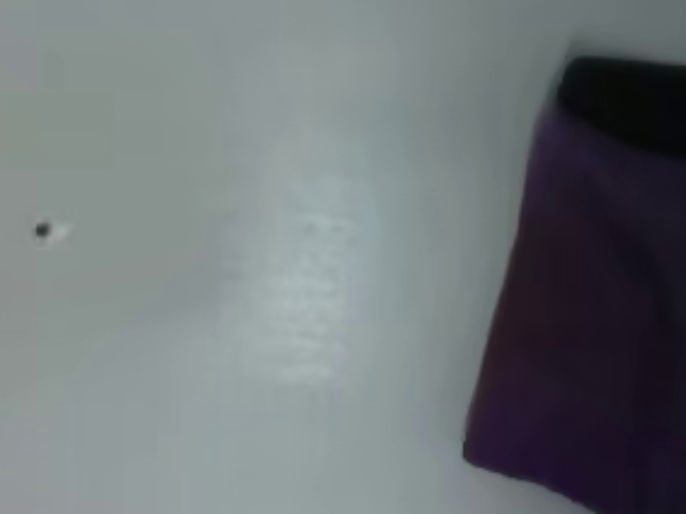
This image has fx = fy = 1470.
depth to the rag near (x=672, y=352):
39 cm
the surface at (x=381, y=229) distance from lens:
39 cm
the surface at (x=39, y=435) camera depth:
41 cm
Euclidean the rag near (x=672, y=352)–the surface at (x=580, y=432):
3 cm
